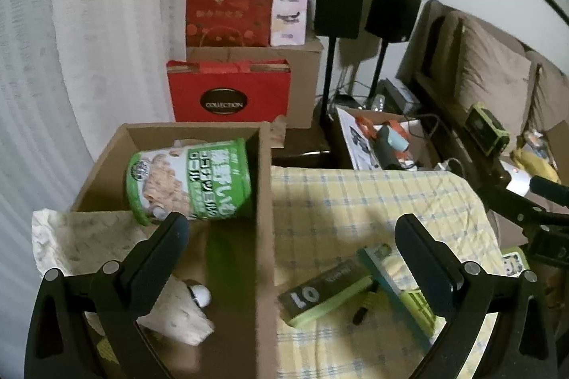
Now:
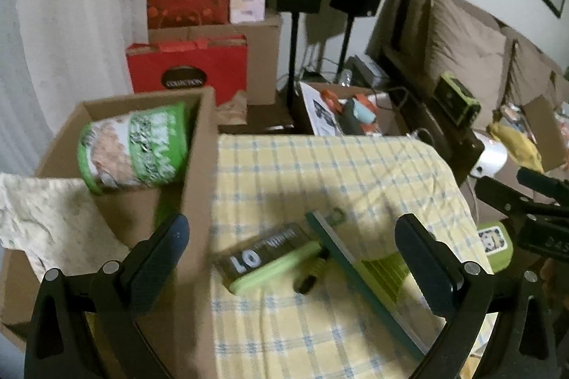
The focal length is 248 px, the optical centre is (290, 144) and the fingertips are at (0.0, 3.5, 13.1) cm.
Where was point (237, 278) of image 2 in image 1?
[297, 314]
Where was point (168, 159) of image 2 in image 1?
[230, 198]
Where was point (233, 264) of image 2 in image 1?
[293, 299]
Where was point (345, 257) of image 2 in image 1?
[391, 289]
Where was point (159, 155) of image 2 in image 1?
[221, 194]
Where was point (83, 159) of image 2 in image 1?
[134, 192]
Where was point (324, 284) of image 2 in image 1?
[374, 315]
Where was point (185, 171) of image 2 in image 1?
[254, 215]
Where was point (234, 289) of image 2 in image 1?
[293, 323]
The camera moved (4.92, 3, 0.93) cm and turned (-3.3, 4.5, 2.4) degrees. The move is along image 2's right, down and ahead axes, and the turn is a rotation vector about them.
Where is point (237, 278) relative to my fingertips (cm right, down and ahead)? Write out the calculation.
Match in image 1: (297, 314)
Lens distortion: too large to triangulate
Depth by eye ~ 21.1 cm
Right of the camera ~ -5.2 cm
Down from the camera ~ 13.1 cm
Offset = (right, down, depth) - fingertips = (-5.2, 13.1, 21.1) - (0.0, 3.5, 13.1) = (-5.2, 9.6, 8.0) cm
Between the fingers? no
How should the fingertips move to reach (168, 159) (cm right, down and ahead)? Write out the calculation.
Match in image 1: (230, 198)
Lens distortion: too large to triangulate
Depth by eye ~ 24.0 cm
Right of the camera ~ -12.9 cm
Down from the camera ~ 1.6 cm
Offset = (right, down, depth) - fingertips = (-12.9, 1.6, 24.0) - (0.0, 3.5, 13.1) = (-12.9, -1.9, 10.9) cm
Between the fingers? no
